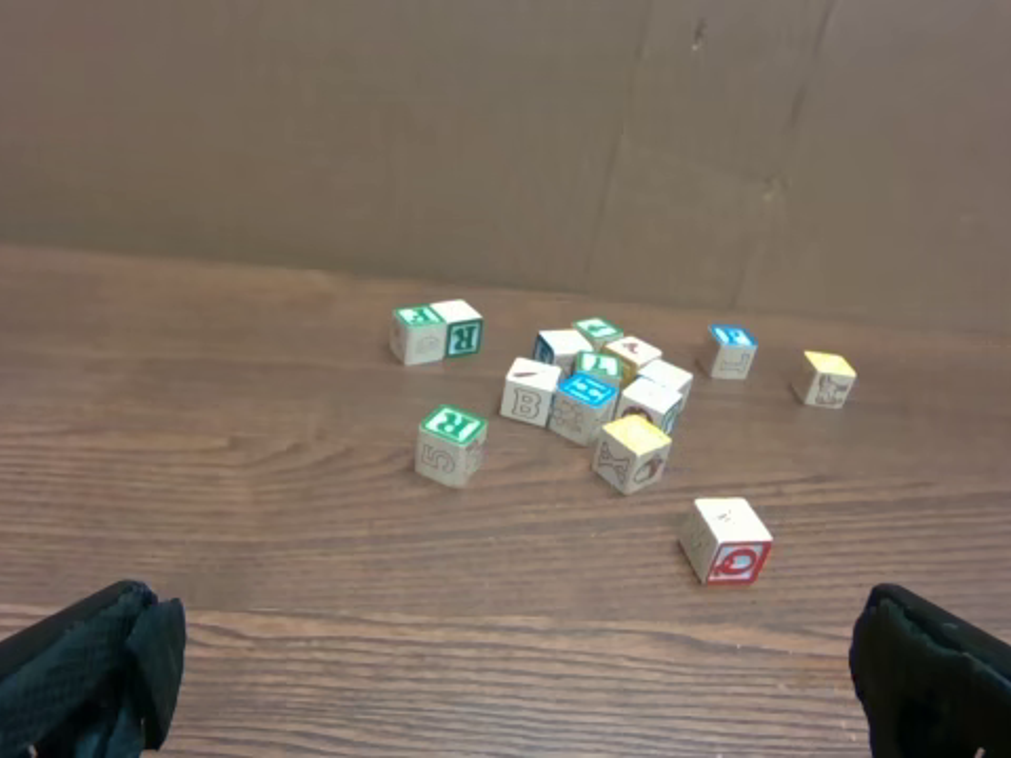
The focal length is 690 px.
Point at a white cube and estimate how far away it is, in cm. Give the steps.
Location: (729, 356)
Edges: (726, 377), (735, 328)
Size in the image = sqrt((735 - 726)^2 + (377 - 328)^2) = 50 px
Physical size ≈ 3.9 cm
Distance = focal length * physical size / size in the image = 690 * 3.9 / 50 = 53.8 cm
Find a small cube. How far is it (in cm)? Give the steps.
Location: (533, 377)
Edges: (521, 419), (537, 362)
Size in the image = sqrt((537 - 521)^2 + (419 - 362)^2) = 59 px
Physical size ≈ 3.7 cm
Distance = focal length * physical size / size in the image = 690 * 3.7 / 59 = 43.3 cm
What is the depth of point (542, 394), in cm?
42.4
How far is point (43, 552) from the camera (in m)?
0.302
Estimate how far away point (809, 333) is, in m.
0.627
